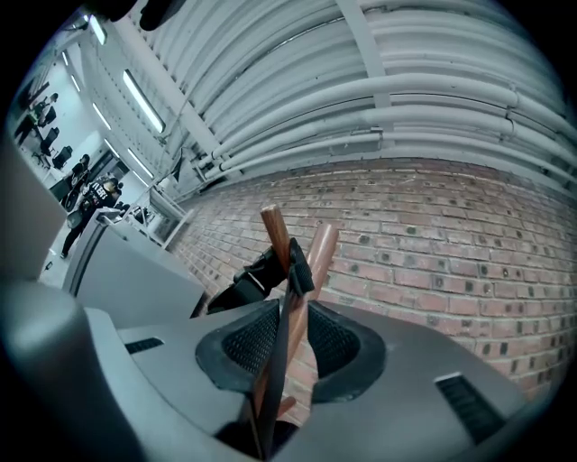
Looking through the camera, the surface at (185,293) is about 49 cm away.
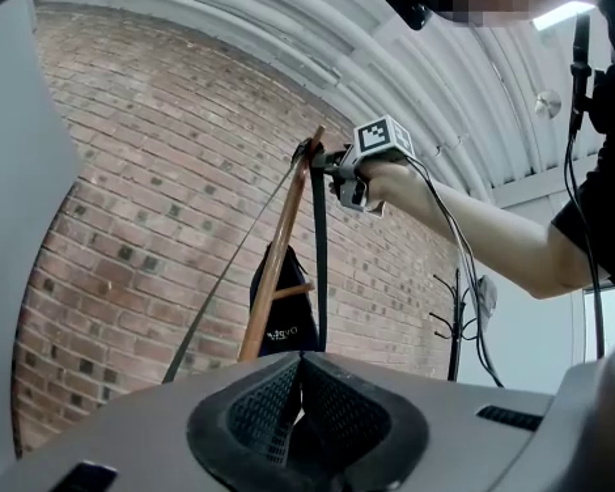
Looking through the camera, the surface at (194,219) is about 57 cm away.
